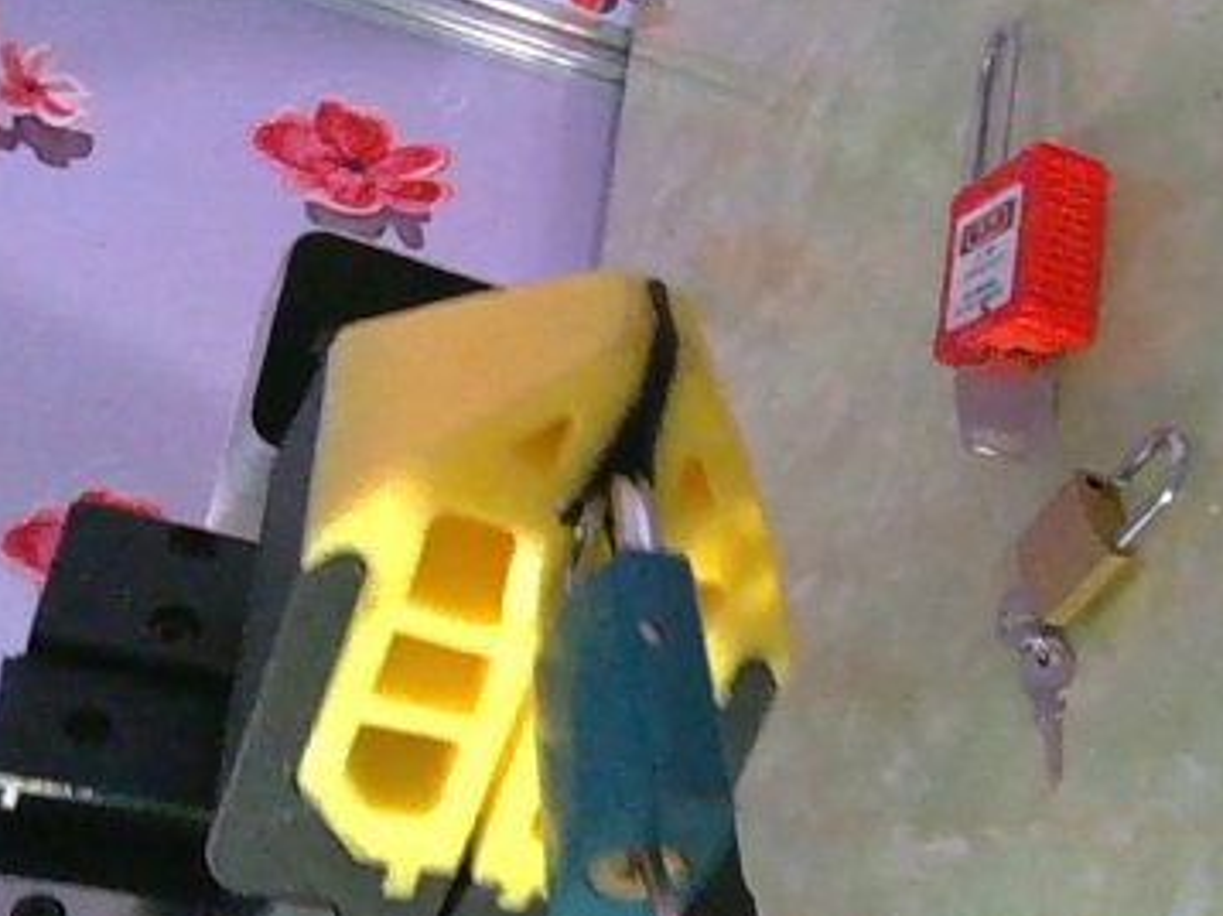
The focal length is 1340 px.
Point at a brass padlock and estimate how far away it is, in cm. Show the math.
Pixel: (1077, 545)
Edge pixels: (1029, 595), (1184, 440)
Span in pixels = sqrt((1184 - 1029)^2 + (595 - 440)^2) = 219 px
True span: about 4.7 cm
Depth = focal length * true span / span in pixels = 1340 * 4.7 / 219 = 28.8 cm
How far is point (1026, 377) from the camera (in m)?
0.316
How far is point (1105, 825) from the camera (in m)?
0.270
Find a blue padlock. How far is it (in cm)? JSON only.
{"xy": [637, 784], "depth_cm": 10.3}
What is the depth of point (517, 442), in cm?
12.4
